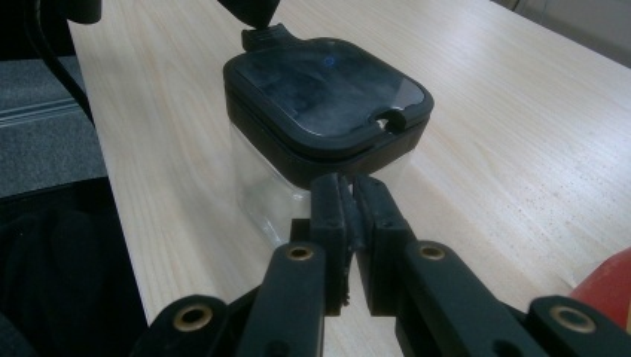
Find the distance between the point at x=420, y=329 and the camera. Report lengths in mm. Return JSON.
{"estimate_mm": 63}
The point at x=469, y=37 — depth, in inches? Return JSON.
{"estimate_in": 15.8}
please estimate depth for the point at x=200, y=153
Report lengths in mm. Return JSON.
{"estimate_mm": 219}
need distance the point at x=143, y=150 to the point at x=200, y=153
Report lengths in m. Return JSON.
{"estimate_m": 0.037}
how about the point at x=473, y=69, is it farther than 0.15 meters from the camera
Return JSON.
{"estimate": true}
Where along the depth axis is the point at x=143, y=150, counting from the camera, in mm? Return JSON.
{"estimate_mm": 214}
